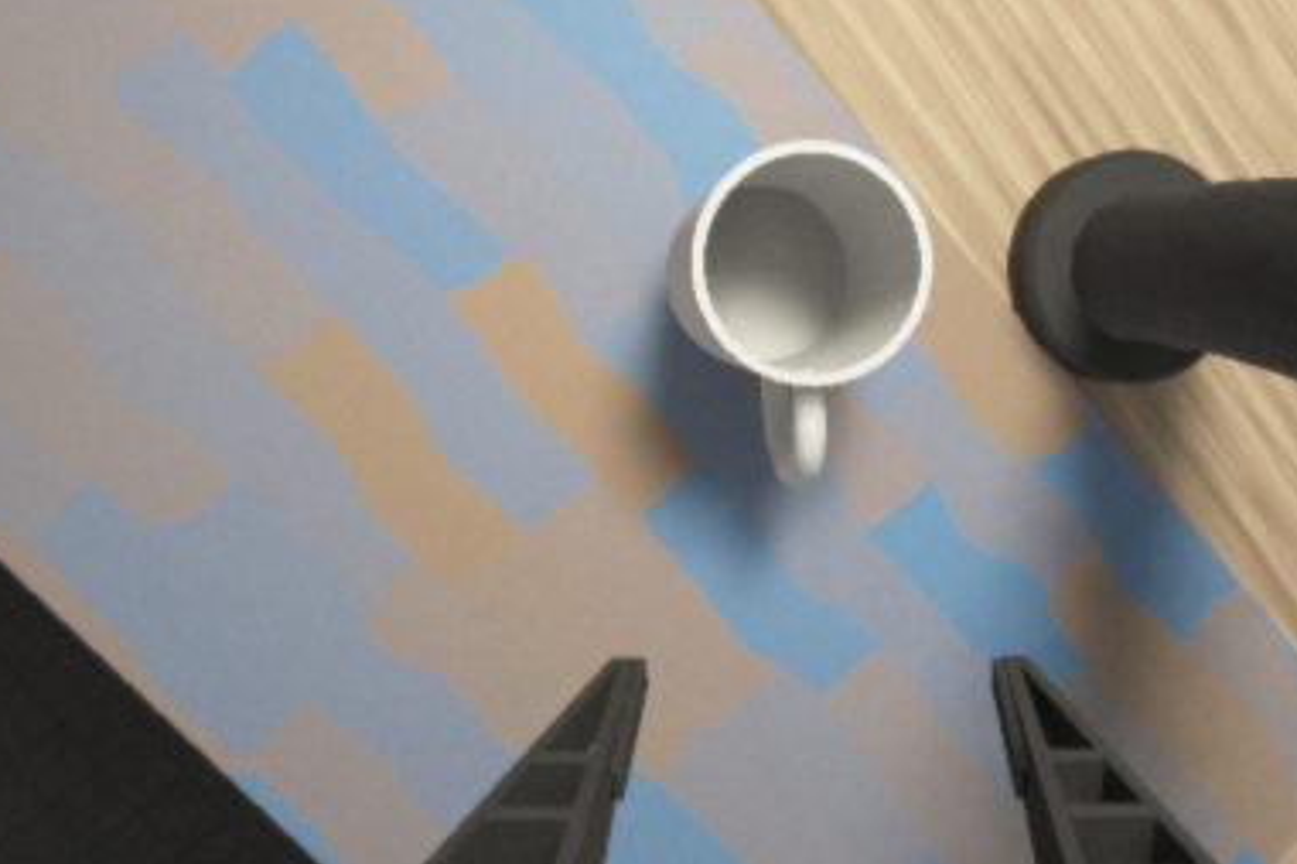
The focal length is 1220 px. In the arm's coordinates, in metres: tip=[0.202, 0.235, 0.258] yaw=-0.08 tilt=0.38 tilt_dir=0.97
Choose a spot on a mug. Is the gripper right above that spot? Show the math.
Mug: pixel (800, 281)
Where the gripper would land: (668, 444)
Gap right in the picture ≈ 0.048 m
Gap up in the picture ≈ 0.060 m
Picture right, in the arm's axes = (cos(yaw), sin(yaw)) = (cos(-0.08), sin(-0.08)) = (0.997, -0.080)
Picture up, in the arm's axes = (-sin(yaw), cos(yaw)) = (0.080, 0.997)
Move = gap right × picture right + gap up × picture up = 0.048 × (0.997, -0.080) + 0.060 × (0.080, 0.997) = (0.053, 0.056) m
Goal = tip + move = (0.202, 0.235) + (0.053, 0.056) = (0.255, 0.291) m
Distance to move = √(0.053² + 0.056²) = 0.077 m
Lined up (within 0.02 m)? 0.077 ≥ 0.02, so no
